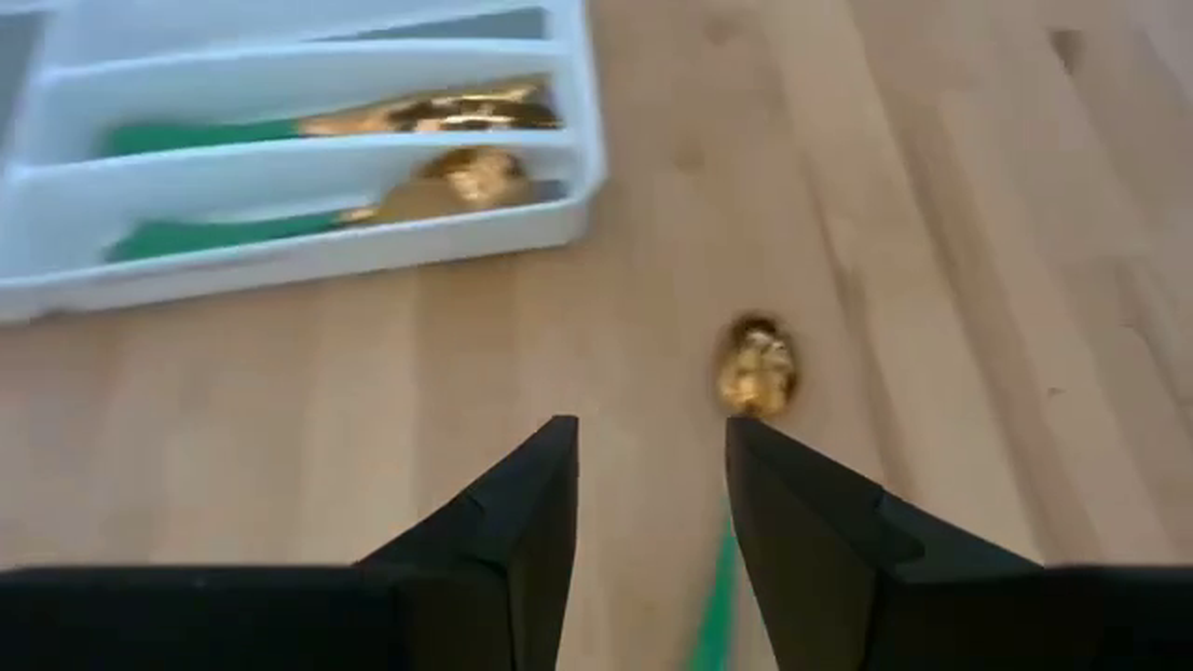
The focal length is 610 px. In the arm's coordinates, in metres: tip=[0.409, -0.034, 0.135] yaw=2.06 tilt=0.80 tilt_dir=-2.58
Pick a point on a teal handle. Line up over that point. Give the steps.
Teal handle: at (714, 640)
Where the gripper would land: (654, 545)
Offset right in the image ≈ 0.020 m
Offset up in the image ≈ -0.032 m
Image right, in the arm's axes = (cos(yaw), sin(yaw)) = (cos(2.06), sin(2.06)) = (-0.470, 0.883)
Image up, in the arm's axes = (-sin(yaw), cos(yaw)) = (-0.883, -0.470)
Move = offset right × image right + offset up × image up = 0.020 × (-0.470, 0.883) + (-0.032) × (-0.883, -0.470) = (0.019, 0.033) m
Target = tip + move = (0.409, -0.034) + (0.019, 0.033) = (0.428, -0.001) m
Length of the move = √(0.019² + 0.033²) = 0.038 m
Lined up before the move (within 0.02 m)? 0.038 ≥ 0.02, so no
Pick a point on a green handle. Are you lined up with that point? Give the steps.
Green handle: at (138, 138)
Where the gripper would land: (654, 545)
Offset right in the image ≈ -0.256 m
Offset up in the image ≈ 0.195 m
Image right, in the arm's axes = (cos(yaw), sin(yaw)) = (cos(2.06), sin(2.06)) = (-0.470, 0.883)
Image up, in the arm's axes = (-sin(yaw), cos(yaw)) = (-0.883, -0.470)
Move = offset right × image right + offset up × image up = -0.256 × (-0.470, 0.883) + 0.195 × (-0.883, -0.470) = (-0.052, -0.318) m
Target = tip + move = (0.409, -0.034) + (-0.052, -0.318) = (0.357, -0.352) m
Length of the move = √((-0.052)² + (-0.318)²) = 0.322 m
Lined up (within 0.02 m)? 0.322 ≥ 0.02, so no
